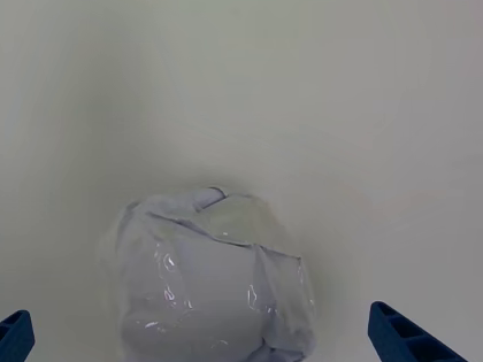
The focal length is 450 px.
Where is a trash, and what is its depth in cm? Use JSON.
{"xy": [213, 293], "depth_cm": 13.2}
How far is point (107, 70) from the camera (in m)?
0.210
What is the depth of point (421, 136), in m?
0.213
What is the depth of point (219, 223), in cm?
13.9
